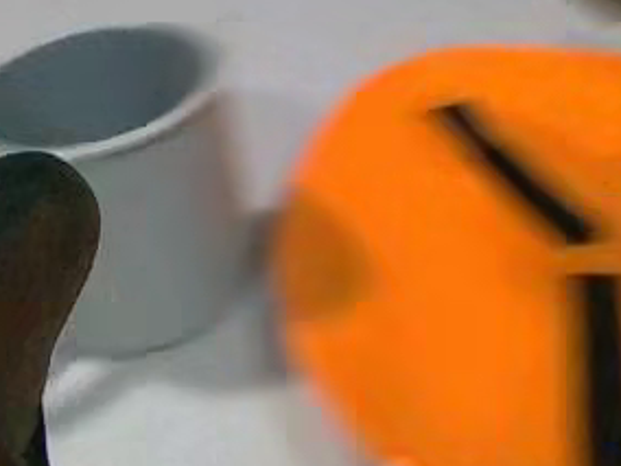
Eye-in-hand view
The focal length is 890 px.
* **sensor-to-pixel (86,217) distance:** 102 mm
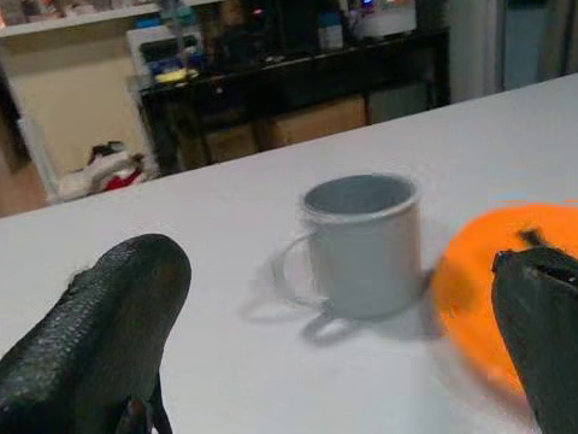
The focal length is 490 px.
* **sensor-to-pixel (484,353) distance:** 259 mm
